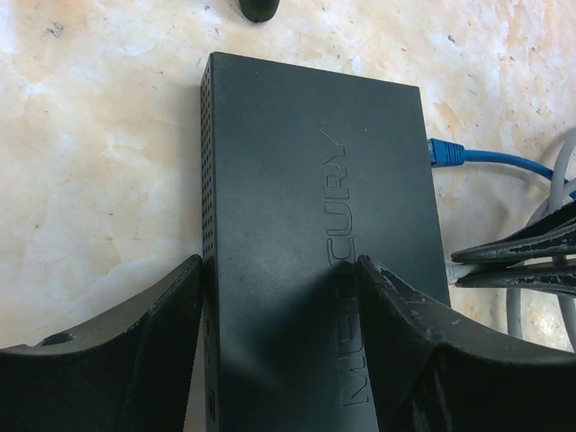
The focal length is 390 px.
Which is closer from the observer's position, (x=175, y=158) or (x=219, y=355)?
(x=219, y=355)

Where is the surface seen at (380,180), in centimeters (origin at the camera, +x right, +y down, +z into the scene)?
(3.9, -1.5, 16.4)

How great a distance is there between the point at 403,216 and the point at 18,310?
147 millimetres

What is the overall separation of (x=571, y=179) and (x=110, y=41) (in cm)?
29.5

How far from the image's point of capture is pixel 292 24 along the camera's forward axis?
0.201m

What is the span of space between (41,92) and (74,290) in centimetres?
7.6

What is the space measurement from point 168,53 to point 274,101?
0.056 metres

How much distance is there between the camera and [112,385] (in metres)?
0.065

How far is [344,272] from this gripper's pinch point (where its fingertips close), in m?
0.024

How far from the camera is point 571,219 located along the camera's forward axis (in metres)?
0.187

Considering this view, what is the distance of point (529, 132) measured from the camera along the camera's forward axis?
0.857 feet

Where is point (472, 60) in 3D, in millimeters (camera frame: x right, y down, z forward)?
(120, -101, 253)

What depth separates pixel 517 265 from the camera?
0.583 ft

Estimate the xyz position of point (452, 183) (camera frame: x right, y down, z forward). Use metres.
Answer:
(0.093, -0.019, 0.222)

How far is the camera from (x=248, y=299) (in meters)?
0.132

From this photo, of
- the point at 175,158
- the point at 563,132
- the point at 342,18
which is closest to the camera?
the point at 175,158

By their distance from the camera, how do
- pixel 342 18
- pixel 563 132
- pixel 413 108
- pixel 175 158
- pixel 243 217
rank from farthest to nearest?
pixel 563 132 → pixel 342 18 → pixel 413 108 → pixel 175 158 → pixel 243 217

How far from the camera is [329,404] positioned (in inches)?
5.34

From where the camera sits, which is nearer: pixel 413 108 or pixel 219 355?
pixel 219 355

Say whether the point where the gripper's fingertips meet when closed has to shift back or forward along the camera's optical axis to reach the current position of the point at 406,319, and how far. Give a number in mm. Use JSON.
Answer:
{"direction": "back", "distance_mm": 59}

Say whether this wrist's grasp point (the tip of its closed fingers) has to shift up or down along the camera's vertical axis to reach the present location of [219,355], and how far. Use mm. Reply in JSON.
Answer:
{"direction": "down", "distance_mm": 26}

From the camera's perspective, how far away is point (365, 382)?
5.60 inches

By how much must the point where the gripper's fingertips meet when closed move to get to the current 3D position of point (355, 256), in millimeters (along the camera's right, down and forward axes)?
(28, -3, 2)

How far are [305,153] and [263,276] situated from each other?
5.1 cm

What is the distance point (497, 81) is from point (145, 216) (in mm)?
241

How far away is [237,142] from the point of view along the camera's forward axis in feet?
0.472

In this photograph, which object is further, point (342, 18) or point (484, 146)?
point (484, 146)
